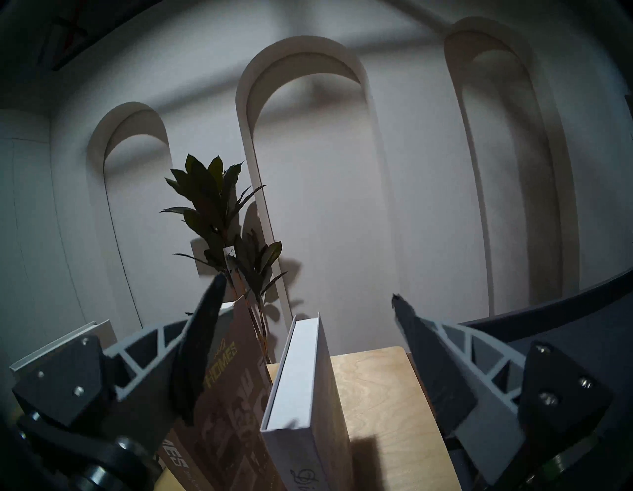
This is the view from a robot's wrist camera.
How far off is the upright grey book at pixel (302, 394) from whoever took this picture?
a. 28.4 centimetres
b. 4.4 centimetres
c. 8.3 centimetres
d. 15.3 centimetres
d. 15.3 centimetres
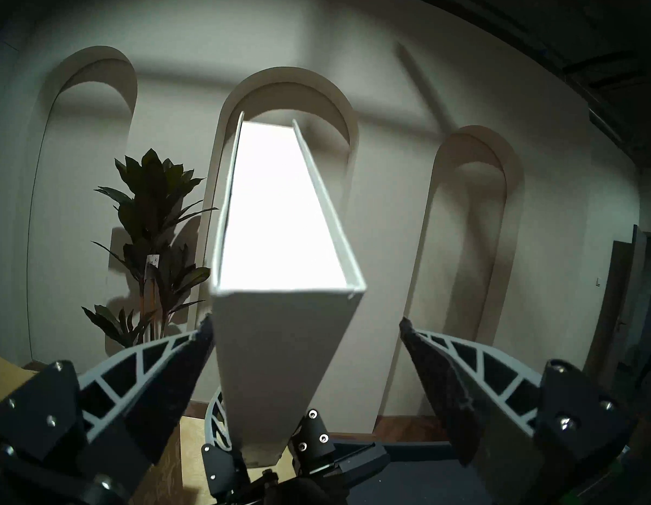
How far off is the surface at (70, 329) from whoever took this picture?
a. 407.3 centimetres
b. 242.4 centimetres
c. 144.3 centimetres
c. 144.3 centimetres
